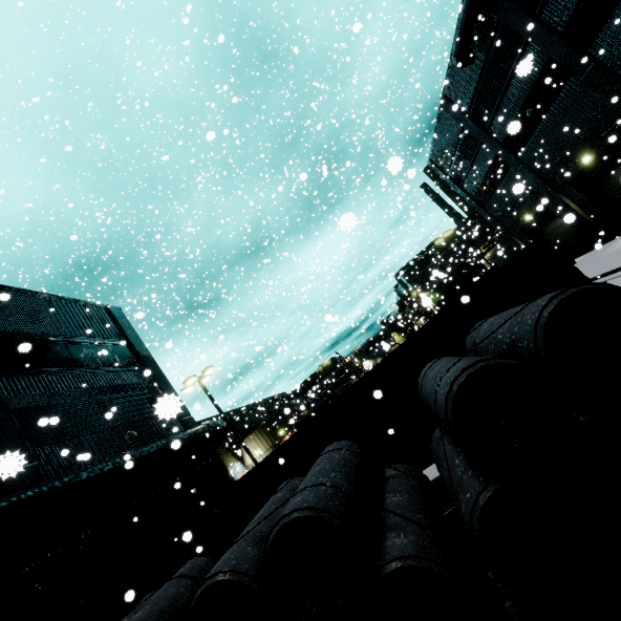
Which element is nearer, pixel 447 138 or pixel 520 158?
pixel 520 158

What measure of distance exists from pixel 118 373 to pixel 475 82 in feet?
87.0

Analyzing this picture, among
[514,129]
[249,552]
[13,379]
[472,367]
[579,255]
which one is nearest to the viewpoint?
[472,367]

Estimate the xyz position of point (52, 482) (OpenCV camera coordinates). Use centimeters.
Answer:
(-654, 438, 858)

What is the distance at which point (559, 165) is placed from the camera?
2028 centimetres

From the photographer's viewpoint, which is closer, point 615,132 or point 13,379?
point 13,379

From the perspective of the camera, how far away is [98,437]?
40.2 ft

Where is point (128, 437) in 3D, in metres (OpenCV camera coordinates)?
(-7.15, 5.05, 13.26)

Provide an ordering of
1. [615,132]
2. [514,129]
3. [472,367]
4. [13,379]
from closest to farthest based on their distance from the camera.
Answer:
[472,367]
[514,129]
[13,379]
[615,132]

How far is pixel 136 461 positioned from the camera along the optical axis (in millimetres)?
10864

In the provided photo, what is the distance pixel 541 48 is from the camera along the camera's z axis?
16.2 metres

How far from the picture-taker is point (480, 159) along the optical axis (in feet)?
85.5

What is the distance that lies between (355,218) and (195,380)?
2031 centimetres

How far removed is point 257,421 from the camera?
48.0 metres

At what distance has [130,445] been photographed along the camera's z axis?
1320 cm

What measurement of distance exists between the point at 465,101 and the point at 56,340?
91.2ft

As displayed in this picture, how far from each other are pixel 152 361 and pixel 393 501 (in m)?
17.3

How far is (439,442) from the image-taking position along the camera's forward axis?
13.9ft

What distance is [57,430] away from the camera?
11208 millimetres

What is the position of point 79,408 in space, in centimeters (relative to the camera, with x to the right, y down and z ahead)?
(-855, 366, 1252)

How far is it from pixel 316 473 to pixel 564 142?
78.0 feet

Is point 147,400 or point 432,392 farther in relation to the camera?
point 147,400

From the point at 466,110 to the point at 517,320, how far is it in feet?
87.3
